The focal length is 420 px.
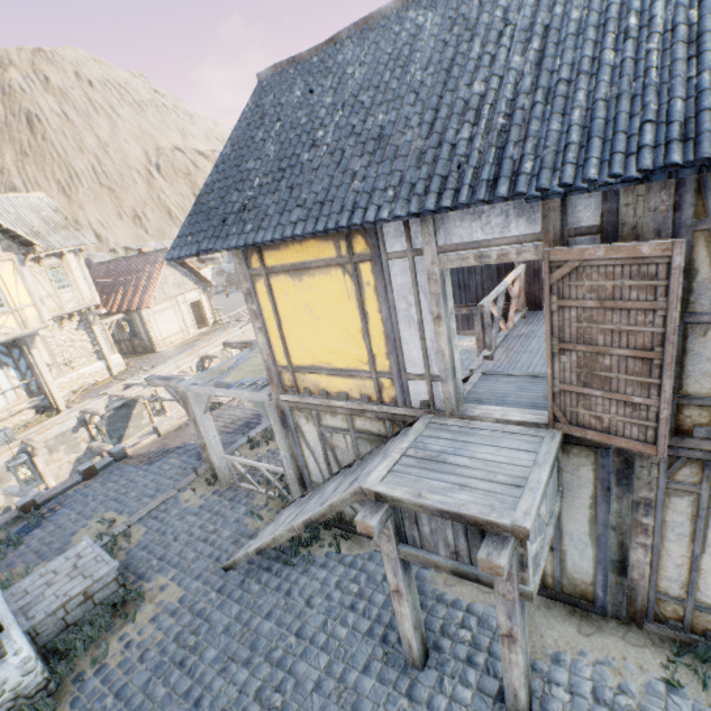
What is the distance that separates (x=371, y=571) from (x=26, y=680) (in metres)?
5.49

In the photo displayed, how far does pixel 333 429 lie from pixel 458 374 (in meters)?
2.62

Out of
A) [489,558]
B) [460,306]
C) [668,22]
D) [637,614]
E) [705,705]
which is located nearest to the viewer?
[489,558]

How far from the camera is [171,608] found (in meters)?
7.46

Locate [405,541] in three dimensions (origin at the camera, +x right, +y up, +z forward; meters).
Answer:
(0.60, -2.23, 4.89)

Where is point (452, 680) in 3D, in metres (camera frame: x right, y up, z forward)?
(1.31, -4.39, 5.45)

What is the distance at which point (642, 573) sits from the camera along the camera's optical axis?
538 centimetres

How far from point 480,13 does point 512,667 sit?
26.9 ft

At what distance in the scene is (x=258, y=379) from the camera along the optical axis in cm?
887

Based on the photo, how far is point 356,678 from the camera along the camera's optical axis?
18.7 ft

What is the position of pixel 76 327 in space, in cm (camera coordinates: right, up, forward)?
(-1502, 145, 2247)

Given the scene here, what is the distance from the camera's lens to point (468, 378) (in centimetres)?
761

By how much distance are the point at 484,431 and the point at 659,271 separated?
2634 millimetres

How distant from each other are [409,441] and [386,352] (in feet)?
4.67

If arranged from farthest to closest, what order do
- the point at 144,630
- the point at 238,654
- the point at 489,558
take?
the point at 144,630
the point at 238,654
the point at 489,558

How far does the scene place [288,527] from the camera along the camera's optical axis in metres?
6.08

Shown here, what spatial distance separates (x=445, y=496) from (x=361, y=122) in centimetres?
510

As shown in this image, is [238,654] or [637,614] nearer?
[637,614]

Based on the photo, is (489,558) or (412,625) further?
(412,625)

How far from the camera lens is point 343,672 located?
581 cm

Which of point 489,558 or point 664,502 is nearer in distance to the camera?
point 489,558

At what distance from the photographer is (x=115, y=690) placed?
618 centimetres

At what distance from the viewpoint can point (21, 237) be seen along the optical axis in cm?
1658
